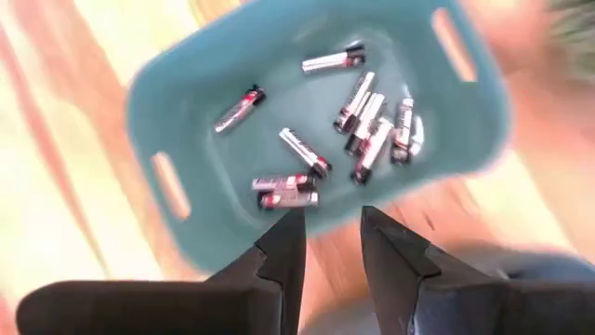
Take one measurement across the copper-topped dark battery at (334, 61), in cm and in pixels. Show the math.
Physical size ≈ 4.9 cm
Edge pixels: (303, 71), (365, 52)
Size in the image = √((365 - 303)² + (71 - 52)²) = 65 px
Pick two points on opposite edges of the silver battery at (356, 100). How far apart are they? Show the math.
Physical size ≈ 5.2 cm
Edge pixels: (340, 132), (372, 72)
Size in the image = √((372 - 340)² + (132 - 72)²) = 68 px
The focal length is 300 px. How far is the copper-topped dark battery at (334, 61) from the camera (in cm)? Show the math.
Depth = focal length × physical size / size in the image = 300 × 4.9 / 65 = 22.6 cm
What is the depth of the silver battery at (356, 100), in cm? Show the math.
Depth = focal length × physical size / size in the image = 300 × 5.2 / 68 = 22.9 cm
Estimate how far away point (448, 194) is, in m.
0.226
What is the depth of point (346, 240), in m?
0.238
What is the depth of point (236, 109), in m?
0.244
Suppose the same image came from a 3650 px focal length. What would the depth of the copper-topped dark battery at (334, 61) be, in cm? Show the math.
Depth = focal length × physical size / size in the image = 3650 × 4.9 / 65 = 275.2 cm
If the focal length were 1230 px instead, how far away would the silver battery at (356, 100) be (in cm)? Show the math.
Depth = focal length × physical size / size in the image = 1230 × 5.2 / 68 = 94.1 cm
